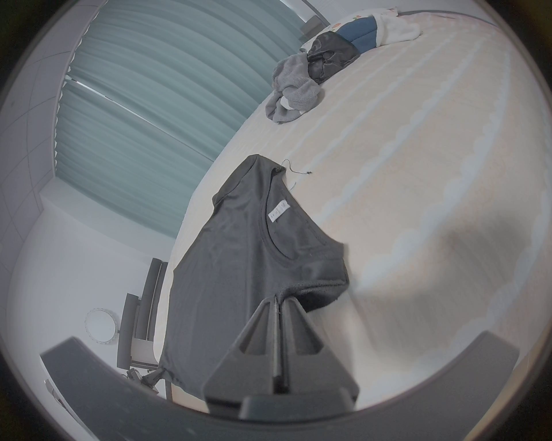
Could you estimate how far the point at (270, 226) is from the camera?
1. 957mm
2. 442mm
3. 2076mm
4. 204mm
4
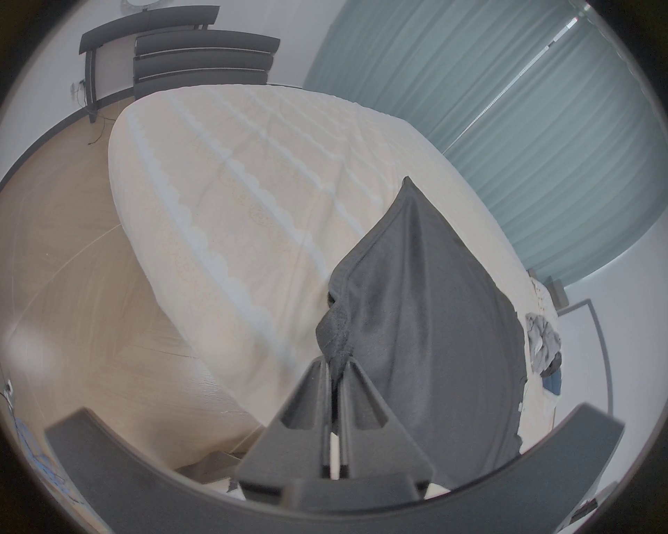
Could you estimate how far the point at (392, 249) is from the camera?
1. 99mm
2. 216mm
2
